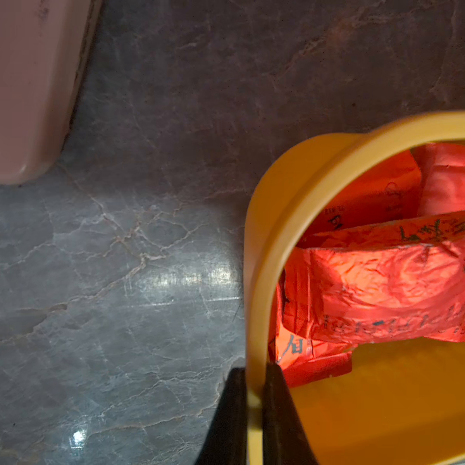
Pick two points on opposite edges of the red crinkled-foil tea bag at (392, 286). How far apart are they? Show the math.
Physical span ≈ 5.0 cm
Edge pixels: (383, 223), (400, 339)
Span in the image = sqrt((400 - 383)^2 + (339 - 223)^2) = 117 px
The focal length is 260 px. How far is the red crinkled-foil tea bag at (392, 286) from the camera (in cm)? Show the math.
Depth = focal length * physical span / span in the image = 260 * 5.0 / 117 = 11.1 cm
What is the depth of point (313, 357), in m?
0.144
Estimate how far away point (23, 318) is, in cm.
15.0
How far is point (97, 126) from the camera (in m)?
0.125
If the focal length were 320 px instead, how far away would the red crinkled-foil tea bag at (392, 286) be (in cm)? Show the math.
Depth = focal length * physical span / span in the image = 320 * 5.0 / 117 = 13.7 cm
